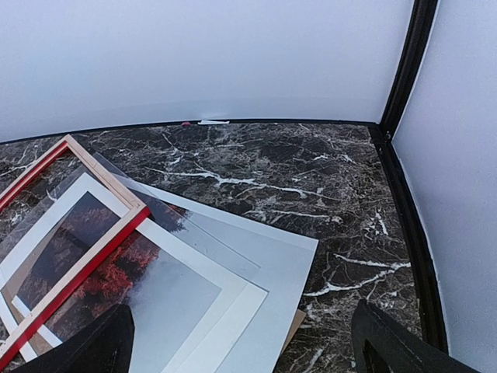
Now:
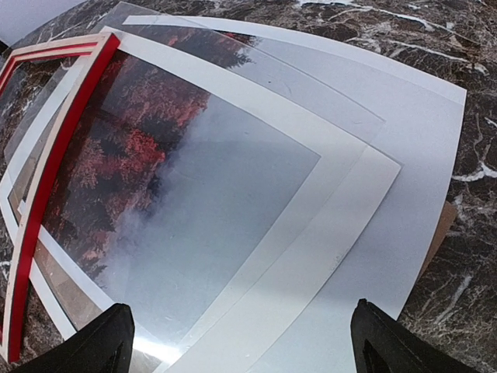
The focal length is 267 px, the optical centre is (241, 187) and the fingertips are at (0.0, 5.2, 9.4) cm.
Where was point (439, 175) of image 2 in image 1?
[293, 295]
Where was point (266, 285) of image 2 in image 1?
[193, 358]
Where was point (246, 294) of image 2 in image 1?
[182, 364]
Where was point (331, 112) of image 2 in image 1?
[229, 263]
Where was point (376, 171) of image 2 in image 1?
[253, 295]
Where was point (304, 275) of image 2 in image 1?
[214, 352]
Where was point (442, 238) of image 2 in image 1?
[295, 330]
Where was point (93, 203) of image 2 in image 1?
[82, 308]
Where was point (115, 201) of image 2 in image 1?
[99, 309]
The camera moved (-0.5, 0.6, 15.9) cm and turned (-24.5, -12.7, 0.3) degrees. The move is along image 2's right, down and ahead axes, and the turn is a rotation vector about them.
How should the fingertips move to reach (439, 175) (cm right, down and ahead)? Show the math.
Same point in image 1: (293, 295)
Lens distortion: too large to triangulate
Estimated depth ≈ 15.1 cm
Right of the camera ≈ 13.9 cm
Down from the camera ≈ -0.8 cm
Offset = (right, down, depth) − fingertips = (13.9, -0.8, 15.1) − (0.0, 5.2, 9.4) = (13.9, -6.0, 5.7) cm
Is that point where the fingertips would close? no
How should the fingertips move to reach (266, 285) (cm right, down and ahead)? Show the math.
Same point in image 1: (193, 358)
Lens distortion: too large to triangulate
Estimated depth ≈ 16.6 cm
Right of the camera ≈ 1.7 cm
Down from the camera ≈ 6.4 cm
Offset = (right, down, depth) − fingertips = (1.7, 6.4, 16.6) − (0.0, 5.2, 9.4) = (1.7, 1.2, 7.2) cm
Is that point where the fingertips would close? no
